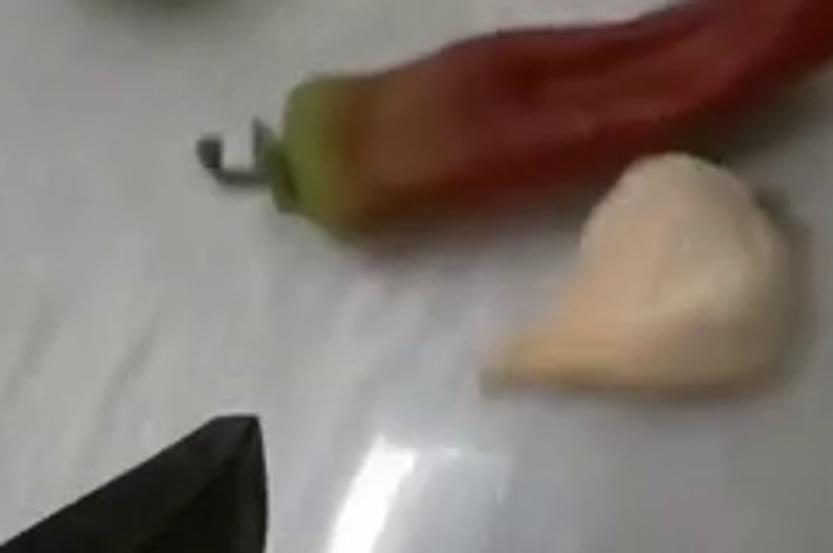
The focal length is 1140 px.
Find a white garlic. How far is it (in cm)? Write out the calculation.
Position in the image: (670, 285)
Endpoints: (614, 394), (756, 191)
Apparent size = √((756 - 614)² + (394 - 191)²) = 248 px
Real size ≈ 4.8 cm
Depth = focal length × real size / apparent size = 1140 × 4.8 / 248 = 22.1 cm
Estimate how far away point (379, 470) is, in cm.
24.4
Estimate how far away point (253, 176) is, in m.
0.266
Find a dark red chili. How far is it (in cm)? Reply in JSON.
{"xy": [568, 82], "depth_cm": 22.5}
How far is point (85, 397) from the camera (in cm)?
25.9
